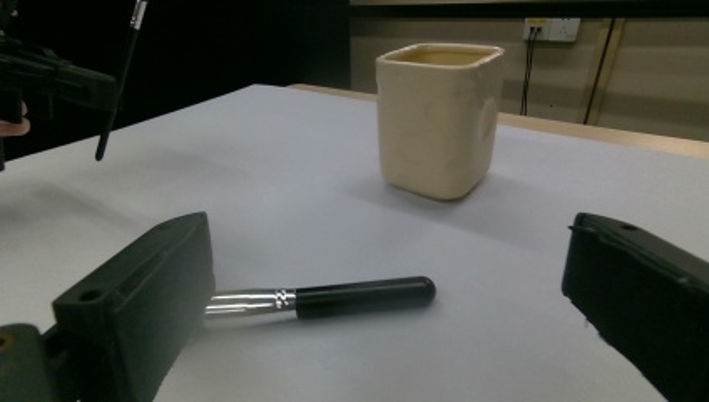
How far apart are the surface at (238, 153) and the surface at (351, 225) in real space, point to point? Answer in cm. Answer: around 20.2 cm
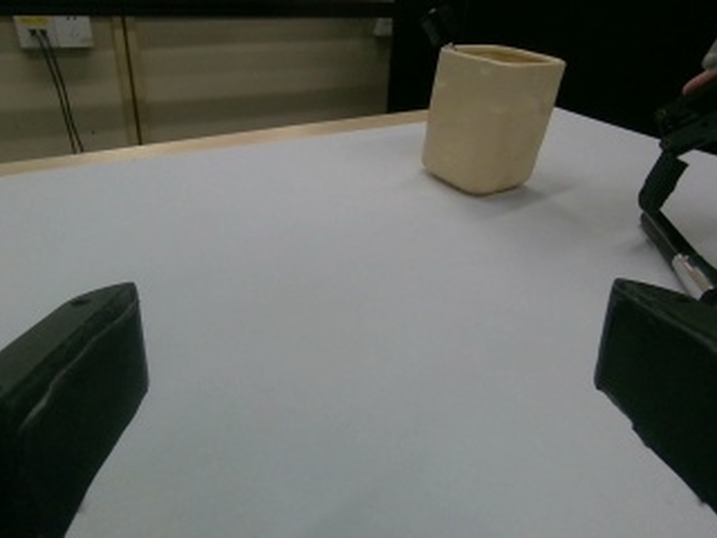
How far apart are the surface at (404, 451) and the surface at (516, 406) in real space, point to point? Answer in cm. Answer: around 6.1 cm
